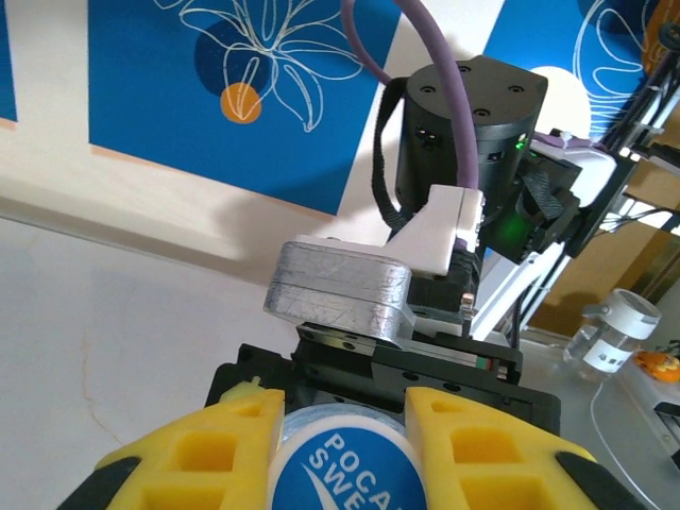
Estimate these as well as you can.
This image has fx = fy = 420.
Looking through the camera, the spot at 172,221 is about 72.8 cm away.
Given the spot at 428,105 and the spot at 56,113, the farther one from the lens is the spot at 56,113.
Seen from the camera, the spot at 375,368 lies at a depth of 16.5 cm.
